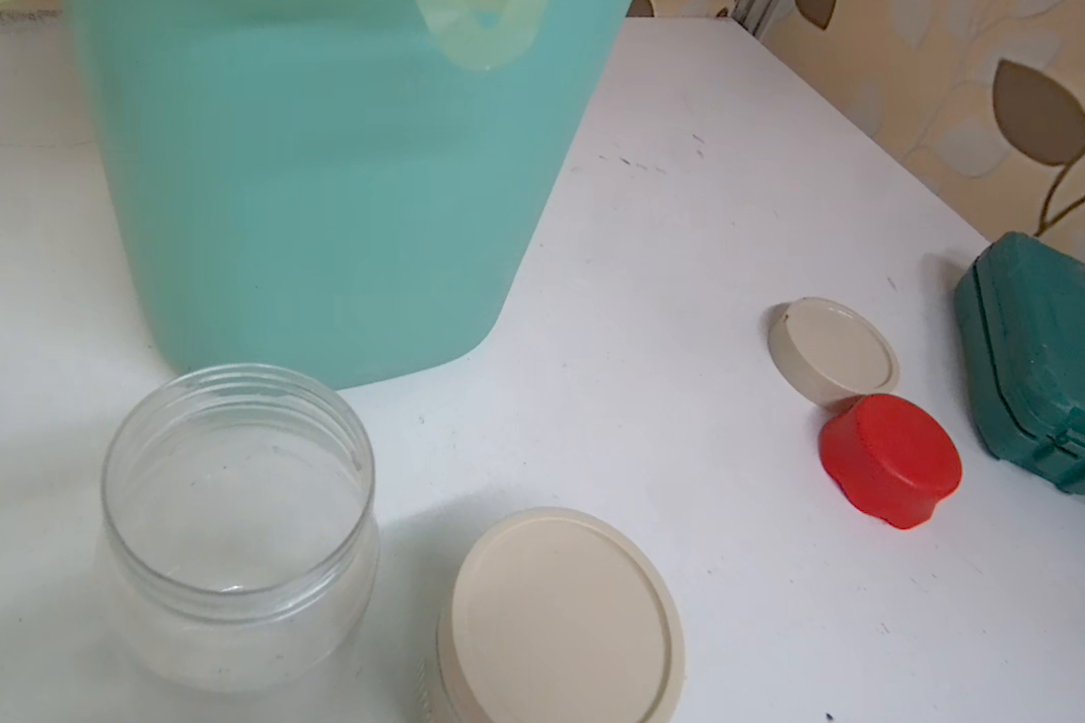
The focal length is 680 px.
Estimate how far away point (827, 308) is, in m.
0.457
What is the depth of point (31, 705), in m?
0.229
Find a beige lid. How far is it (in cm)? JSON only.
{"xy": [562, 633], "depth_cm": 21.7}
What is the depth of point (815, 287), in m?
0.500
